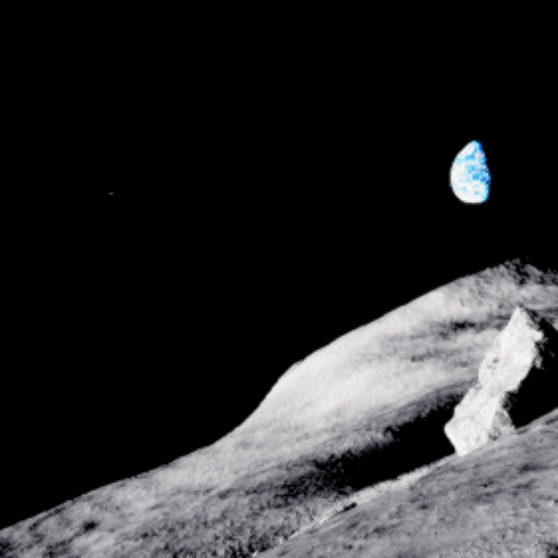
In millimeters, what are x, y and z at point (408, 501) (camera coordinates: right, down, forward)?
(2710, 4768, 12806)

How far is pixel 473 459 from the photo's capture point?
50.5 ft

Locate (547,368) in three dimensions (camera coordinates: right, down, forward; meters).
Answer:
(12.73, 4.63, 30.69)

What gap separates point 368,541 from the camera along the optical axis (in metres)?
9.90

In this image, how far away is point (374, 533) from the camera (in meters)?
10.5

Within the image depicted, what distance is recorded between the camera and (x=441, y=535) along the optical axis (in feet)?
26.2

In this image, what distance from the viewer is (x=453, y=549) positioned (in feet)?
22.9

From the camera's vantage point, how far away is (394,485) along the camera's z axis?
71.5 m

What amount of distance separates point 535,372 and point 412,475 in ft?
148

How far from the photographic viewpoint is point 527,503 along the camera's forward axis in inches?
307

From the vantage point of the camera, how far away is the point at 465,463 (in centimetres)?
1532

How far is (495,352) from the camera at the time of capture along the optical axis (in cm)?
3405

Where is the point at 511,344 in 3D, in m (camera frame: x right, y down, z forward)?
(11.69, 3.73, 32.75)
